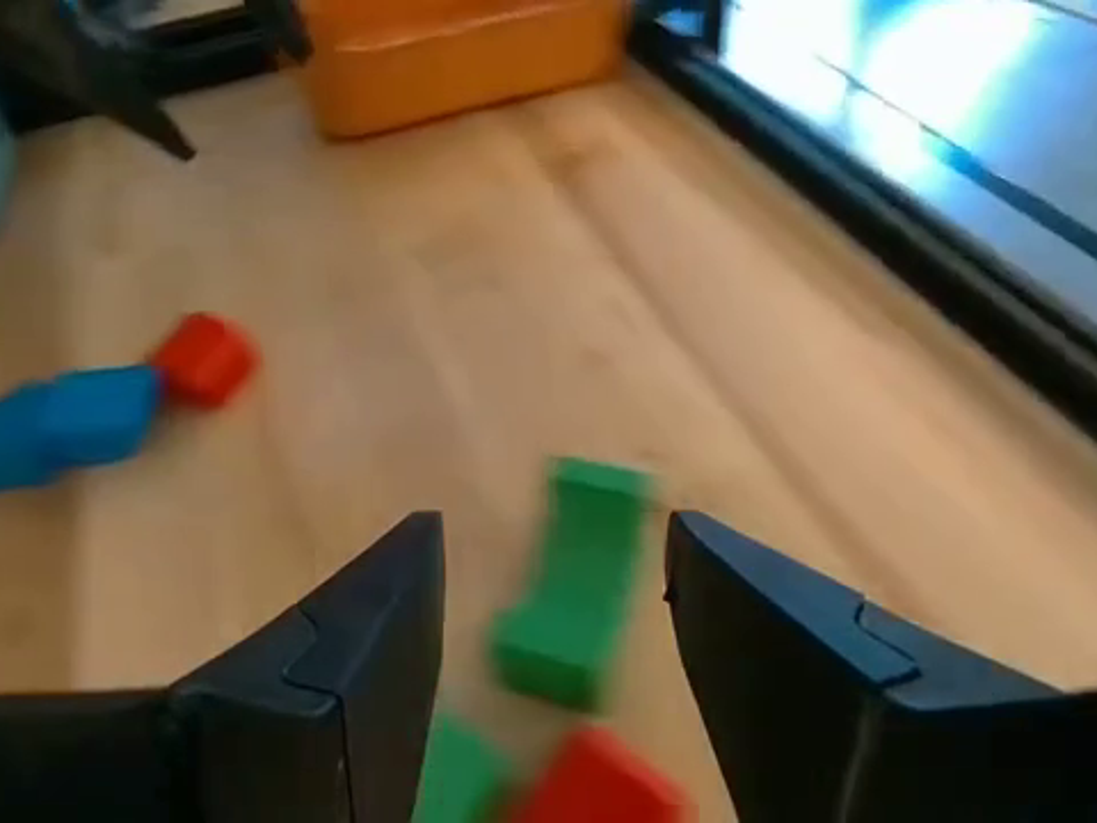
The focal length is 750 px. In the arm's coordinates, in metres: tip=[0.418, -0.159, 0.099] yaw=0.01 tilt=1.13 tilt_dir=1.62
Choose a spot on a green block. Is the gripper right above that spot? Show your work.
Green block: at (554, 641)
Where the gripper would land: (574, 752)
Error right in the picture ≈ -0.003 m
Error up in the picture ≈ 0.023 m
Picture right, in the arm's axes = (cos(yaw), sin(yaw)) = (cos(0.01), sin(0.01)) = (1.000, 0.010)
Picture up, in the arm's axes = (-sin(yaw), cos(yaw)) = (-0.010, 1.000)
Move = error right · picture right + error up · picture up = -0.003 · (1.000, 0.010) + 0.023 · (-0.010, 1.000) = (-0.003, 0.023) m
Goal = tip + move = (0.418, -0.159) + (-0.003, 0.023) = (0.415, -0.136) m
Length of the move = √((-0.003)² + 0.023²) = 0.023 m
Lined up (within 0.02 m)? 0.023 ≥ 0.02, so no
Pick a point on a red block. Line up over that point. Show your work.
Red block: at (209, 357)
Where the gripper would land: (574, 752)
Error right in the picture ≈ -0.126 m
Error up in the picture ≈ 0.146 m
Picture right, in the arm's axes = (cos(yaw), sin(yaw)) = (cos(0.01), sin(0.01)) = (1.000, 0.010)
Picture up, in the arm's axes = (-sin(yaw), cos(yaw)) = (-0.010, 1.000)
Move = error right · picture right + error up · picture up = -0.126 · (1.000, 0.010) + 0.146 · (-0.010, 1.000) = (-0.127, 0.145) m
Goal = tip + move = (0.418, -0.159) + (-0.127, 0.145) = (0.291, -0.014) m
Length of the move = √((-0.127)² + 0.145²) = 0.193 m
Lined up to begin with (within 0.02 m)? 0.193 ≥ 0.02, so no
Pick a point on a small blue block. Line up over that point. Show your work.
Small blue block: at (101, 408)
Where the gripper would land: (574, 752)
Error right in the picture ≈ -0.156 m
Error up in the picture ≈ 0.120 m
Picture right, in the arm's axes = (cos(yaw), sin(yaw)) = (cos(0.01), sin(0.01)) = (1.000, 0.010)
Picture up, in the arm's axes = (-sin(yaw), cos(yaw)) = (-0.010, 1.000)
Move = error right · picture right + error up · picture up = -0.156 · (1.000, 0.010) + 0.120 · (-0.010, 1.000) = (-0.157, 0.118) m
Goal = tip + move = (0.418, -0.159) + (-0.157, 0.118) = (0.261, -0.041) m
Length of the move = √((-0.157)² + 0.118²) = 0.196 m
Lined up to begin with (within 0.02 m)? 0.196 ≥ 0.02, so no
